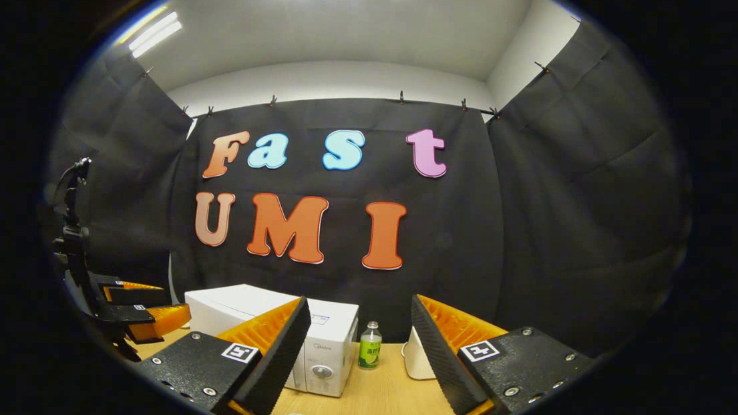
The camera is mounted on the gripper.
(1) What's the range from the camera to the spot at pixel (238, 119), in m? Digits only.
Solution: 0.972
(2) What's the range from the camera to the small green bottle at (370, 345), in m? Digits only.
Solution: 0.452
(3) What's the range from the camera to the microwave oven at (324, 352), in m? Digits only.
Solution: 0.291
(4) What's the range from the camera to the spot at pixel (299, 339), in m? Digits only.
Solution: 0.110
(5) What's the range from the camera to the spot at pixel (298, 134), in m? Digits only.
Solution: 0.915
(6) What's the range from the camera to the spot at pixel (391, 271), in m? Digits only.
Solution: 0.750
